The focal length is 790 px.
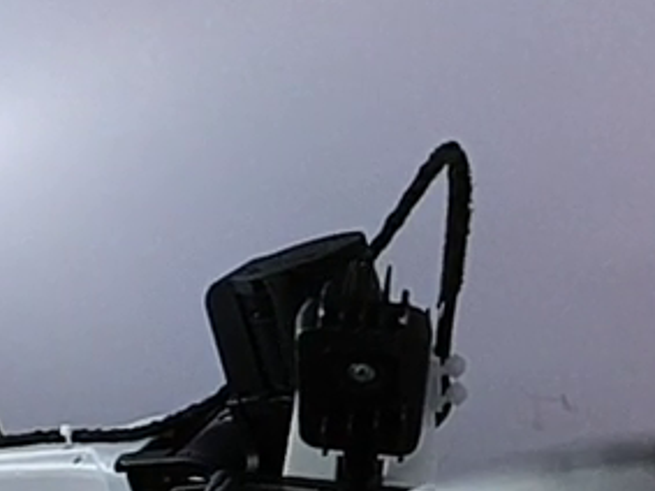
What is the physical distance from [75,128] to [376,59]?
0.26 metres

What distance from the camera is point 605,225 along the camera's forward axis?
1.982 feet

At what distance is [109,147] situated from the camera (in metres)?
0.65

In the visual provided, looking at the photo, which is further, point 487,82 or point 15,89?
point 15,89

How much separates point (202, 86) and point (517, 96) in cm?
25.1

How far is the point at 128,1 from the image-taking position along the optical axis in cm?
63.3

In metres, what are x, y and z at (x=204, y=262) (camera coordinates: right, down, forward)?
(-0.100, 0.013, 0.644)

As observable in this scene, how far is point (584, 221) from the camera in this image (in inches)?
23.86

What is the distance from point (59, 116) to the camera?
648 mm

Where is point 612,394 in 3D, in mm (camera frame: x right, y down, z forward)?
(235, 121, 613)

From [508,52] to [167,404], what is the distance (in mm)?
403

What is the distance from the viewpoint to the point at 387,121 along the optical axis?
0.62 m

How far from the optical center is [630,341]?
608mm

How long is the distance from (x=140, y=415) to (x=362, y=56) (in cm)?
35.2

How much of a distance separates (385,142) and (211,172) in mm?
141

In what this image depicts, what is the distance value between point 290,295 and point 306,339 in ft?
0.34

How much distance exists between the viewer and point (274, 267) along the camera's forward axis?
314 millimetres

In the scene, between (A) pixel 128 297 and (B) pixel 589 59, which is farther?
(A) pixel 128 297

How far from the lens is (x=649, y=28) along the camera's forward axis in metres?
0.59

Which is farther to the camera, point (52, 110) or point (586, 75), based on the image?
point (52, 110)

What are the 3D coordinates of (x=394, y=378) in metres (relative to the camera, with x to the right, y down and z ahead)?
(0.018, 0.035, 0.206)
